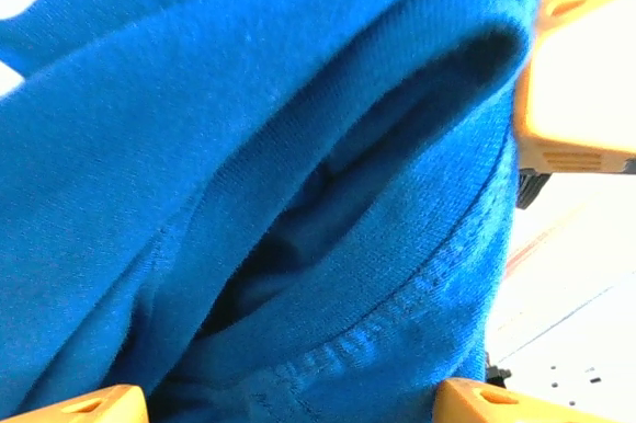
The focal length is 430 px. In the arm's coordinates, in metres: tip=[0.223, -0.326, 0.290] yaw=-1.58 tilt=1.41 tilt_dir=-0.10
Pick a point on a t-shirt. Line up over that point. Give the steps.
T-shirt: at (364, 345)
Where the gripper would land: (286, 399)
Offset right in the picture ≈ 0.004 m
Offset up in the picture ≈ -0.001 m
Picture right, in the arm's axes = (cos(yaw), sin(yaw)) = (cos(-1.58), sin(-1.58)) = (-0.009, -1.000)
Picture up, in the arm's axes = (-sin(yaw), cos(yaw)) = (1.000, -0.009)
Move = offset right × picture right + offset up × picture up = 0.004 × (-0.009, -1.000) + (-0.001) × (1.000, -0.009) = (-0.001, -0.004) m
Target = tip + move = (0.223, -0.326) + (-0.001, -0.004) = (0.222, -0.330) m
Length of the move = √((-0.001)² + (-0.004)²) = 0.004 m
Lined up already (within 0.02 m)? 0.004 < 0.02, so yes
